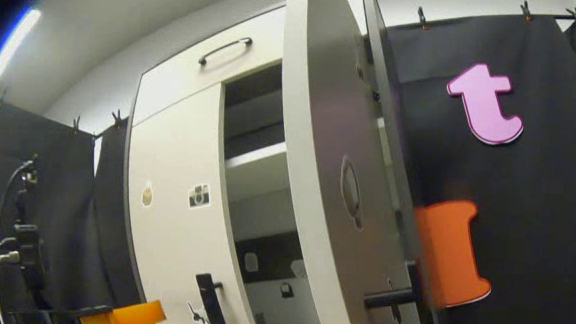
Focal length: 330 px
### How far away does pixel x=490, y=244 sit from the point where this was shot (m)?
Pixel x=490, y=244 sits 0.602 metres from the camera.

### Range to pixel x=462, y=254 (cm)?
From the lens, pixel x=462, y=254 is about 61.5 centimetres away.

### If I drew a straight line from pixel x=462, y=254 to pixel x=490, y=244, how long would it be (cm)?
Going straight from pixel x=462, y=254 to pixel x=490, y=244 covers 7.5 centimetres.

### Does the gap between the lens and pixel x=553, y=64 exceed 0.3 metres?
Yes

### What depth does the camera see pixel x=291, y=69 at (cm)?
Pixel x=291, y=69 sits 18.2 centimetres from the camera.

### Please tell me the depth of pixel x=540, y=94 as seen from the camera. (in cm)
The range from the camera to pixel x=540, y=94 is 64.8 centimetres.

